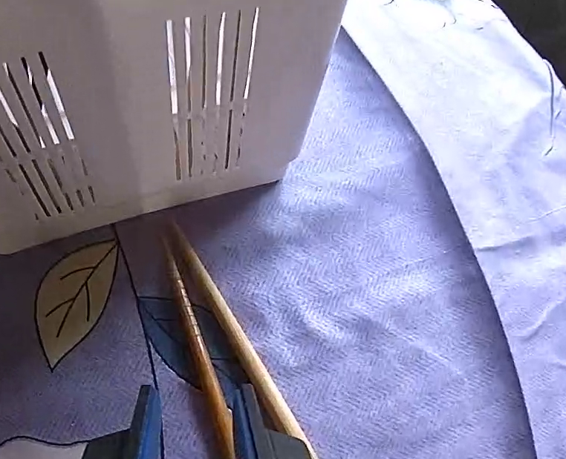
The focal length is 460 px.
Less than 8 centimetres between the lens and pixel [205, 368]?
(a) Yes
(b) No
(b)
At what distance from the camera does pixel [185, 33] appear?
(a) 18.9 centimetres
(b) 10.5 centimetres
(b)
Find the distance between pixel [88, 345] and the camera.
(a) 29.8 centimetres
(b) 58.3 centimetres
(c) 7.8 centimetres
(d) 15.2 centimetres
(d)
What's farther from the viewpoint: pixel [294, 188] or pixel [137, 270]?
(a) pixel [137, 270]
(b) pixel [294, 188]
(b)
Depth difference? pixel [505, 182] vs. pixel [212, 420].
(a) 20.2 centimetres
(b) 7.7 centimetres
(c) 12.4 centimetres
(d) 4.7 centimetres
(b)
